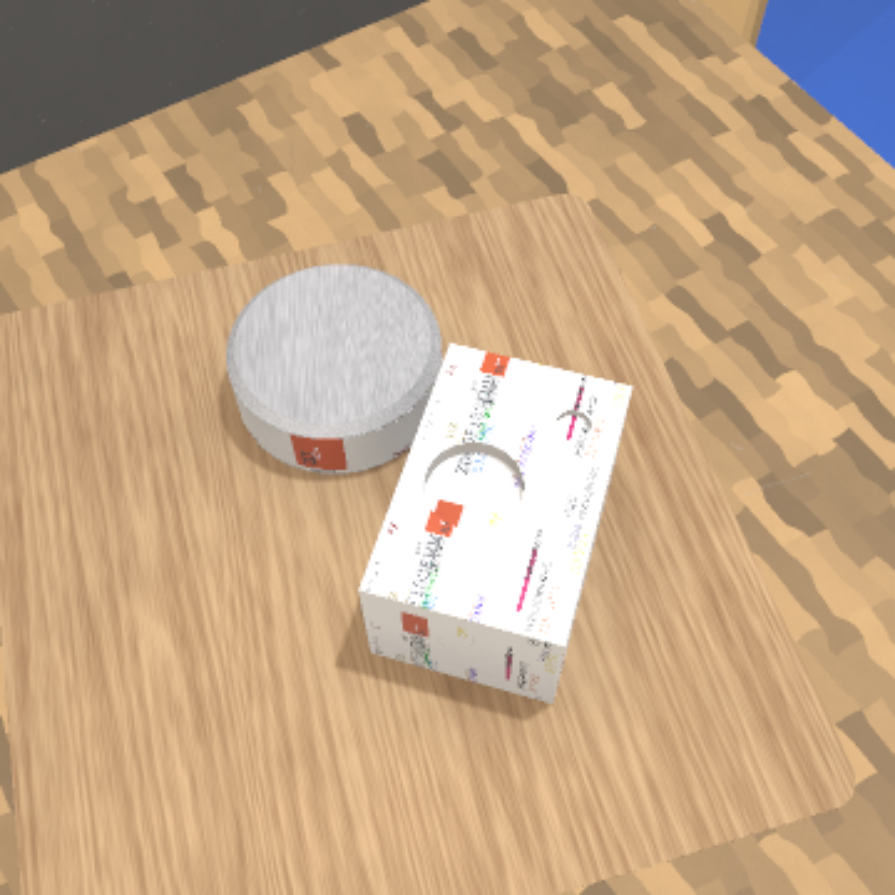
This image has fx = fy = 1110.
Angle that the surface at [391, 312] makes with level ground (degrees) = 0
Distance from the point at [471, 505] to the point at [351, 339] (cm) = 9.5
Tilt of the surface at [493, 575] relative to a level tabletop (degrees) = 0
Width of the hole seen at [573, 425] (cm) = 1.3
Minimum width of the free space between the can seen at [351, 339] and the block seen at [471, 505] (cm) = 0.7
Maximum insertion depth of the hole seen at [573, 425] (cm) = 0.3
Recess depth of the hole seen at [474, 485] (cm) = 0.7
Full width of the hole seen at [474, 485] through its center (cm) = 3.4
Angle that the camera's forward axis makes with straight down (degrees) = 31
